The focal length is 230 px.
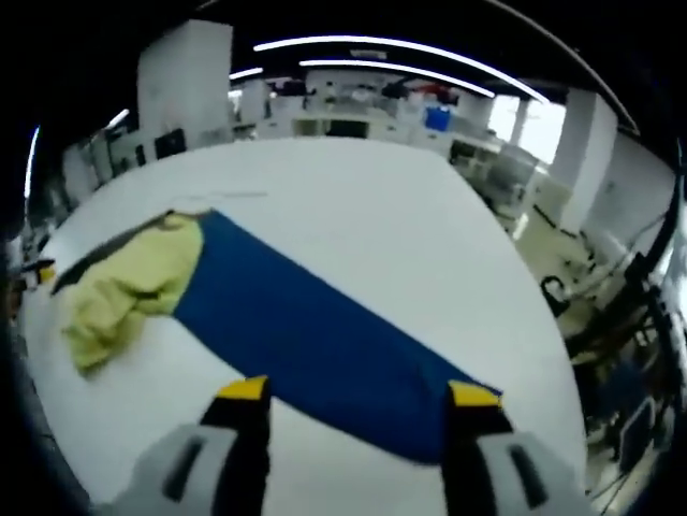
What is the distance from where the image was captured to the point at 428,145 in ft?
6.05

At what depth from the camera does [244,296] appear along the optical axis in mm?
208

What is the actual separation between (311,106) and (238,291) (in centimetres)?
480.8

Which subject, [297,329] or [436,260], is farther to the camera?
[436,260]

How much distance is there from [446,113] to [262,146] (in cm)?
202.6

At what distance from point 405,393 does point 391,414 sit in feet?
0.07

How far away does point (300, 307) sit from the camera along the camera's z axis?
0.20 metres

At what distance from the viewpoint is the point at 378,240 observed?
0.29 metres

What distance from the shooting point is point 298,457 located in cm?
11.6

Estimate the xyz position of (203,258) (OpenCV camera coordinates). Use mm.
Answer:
(-187, -26, 238)

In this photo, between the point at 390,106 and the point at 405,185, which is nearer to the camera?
the point at 405,185

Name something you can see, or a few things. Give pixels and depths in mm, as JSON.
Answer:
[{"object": "blue panel", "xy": [322, 344], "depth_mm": 180}]

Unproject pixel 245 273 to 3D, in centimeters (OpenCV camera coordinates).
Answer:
(-11.8, -0.6, 23.0)

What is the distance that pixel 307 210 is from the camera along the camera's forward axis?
0.34m

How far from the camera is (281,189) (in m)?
0.40

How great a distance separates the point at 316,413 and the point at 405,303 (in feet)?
0.44

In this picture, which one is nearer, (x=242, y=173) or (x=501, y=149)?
(x=242, y=173)

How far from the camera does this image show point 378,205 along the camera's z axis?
36.5 centimetres
